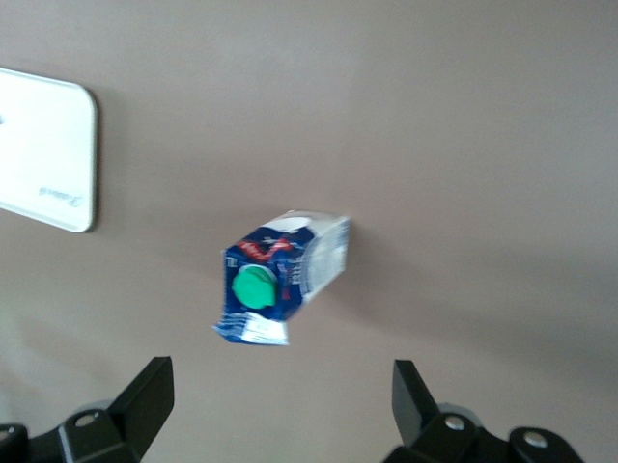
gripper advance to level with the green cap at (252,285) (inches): 4.7
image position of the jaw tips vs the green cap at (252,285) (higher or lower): lower
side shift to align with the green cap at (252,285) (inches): left by 1.3
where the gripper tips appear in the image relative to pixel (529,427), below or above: above
